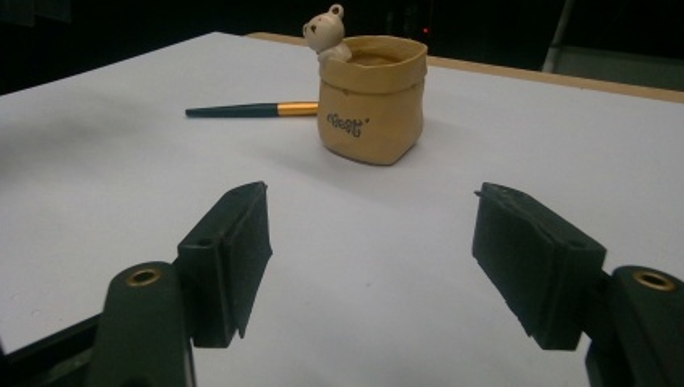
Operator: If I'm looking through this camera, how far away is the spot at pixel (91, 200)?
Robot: 25.7 centimetres
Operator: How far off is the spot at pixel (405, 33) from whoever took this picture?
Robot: 189.3 centimetres
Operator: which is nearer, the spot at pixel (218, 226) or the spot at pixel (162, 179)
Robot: the spot at pixel (218, 226)
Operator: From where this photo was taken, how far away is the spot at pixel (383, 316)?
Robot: 16.8 centimetres
